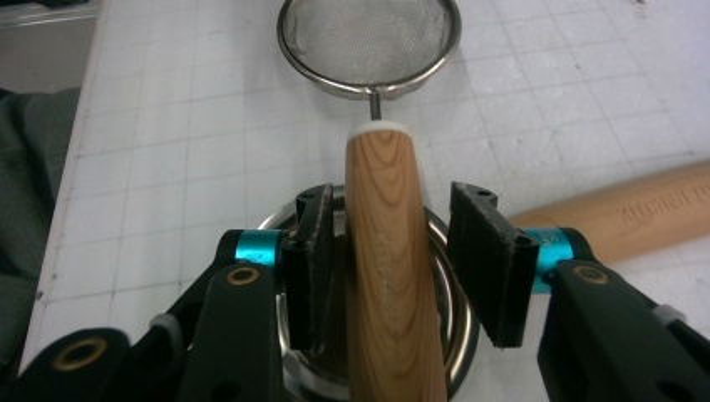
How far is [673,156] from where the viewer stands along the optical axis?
134 millimetres

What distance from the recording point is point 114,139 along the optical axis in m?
0.151

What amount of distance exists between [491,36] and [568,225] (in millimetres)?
101

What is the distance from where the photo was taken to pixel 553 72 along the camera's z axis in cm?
15.3

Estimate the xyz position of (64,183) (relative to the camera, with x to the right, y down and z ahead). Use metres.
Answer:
(-0.116, -0.007, 0.144)

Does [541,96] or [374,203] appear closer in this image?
[374,203]

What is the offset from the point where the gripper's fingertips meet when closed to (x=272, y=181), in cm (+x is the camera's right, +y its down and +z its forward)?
(-4.0, -1.4, 2.6)

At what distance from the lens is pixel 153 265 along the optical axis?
0.128 meters

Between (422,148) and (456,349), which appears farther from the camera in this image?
(422,148)

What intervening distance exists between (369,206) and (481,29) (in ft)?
0.398

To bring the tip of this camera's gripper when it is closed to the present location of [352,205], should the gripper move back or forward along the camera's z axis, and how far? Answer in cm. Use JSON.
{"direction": "back", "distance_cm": 2.4}

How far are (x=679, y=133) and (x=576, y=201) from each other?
6.7cm

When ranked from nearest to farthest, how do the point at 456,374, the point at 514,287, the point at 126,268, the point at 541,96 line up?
the point at 514,287 < the point at 456,374 < the point at 126,268 < the point at 541,96

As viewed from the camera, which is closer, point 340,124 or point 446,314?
point 446,314

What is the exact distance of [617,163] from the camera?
0.441 feet

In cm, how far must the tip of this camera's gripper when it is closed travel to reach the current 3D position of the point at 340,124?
5.3

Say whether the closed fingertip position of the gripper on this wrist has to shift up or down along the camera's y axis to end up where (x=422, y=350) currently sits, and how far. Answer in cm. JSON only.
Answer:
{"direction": "down", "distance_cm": 2.8}

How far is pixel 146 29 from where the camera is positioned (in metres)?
0.178

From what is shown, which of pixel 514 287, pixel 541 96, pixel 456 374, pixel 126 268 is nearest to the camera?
pixel 514 287

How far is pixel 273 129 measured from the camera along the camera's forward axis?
0.149m

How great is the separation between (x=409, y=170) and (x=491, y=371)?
65 millimetres

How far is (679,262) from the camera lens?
0.118 meters

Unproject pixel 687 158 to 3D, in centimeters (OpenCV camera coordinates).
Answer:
(12.3, -1.5, 13.4)

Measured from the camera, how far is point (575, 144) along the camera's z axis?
5.45 inches

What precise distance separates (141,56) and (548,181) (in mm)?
186

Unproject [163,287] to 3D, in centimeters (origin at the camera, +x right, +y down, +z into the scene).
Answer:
(-6.6, 3.0, 12.4)

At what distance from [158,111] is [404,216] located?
4.83 inches
